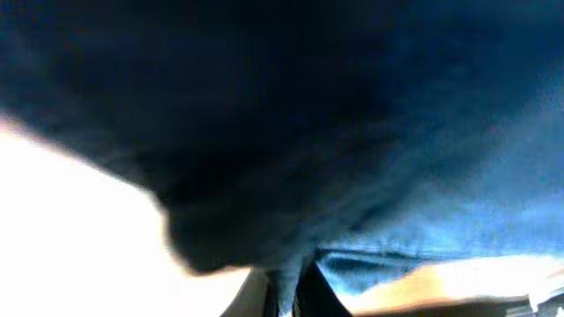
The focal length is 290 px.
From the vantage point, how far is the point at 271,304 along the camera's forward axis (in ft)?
0.213

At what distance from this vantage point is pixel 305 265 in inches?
2.99
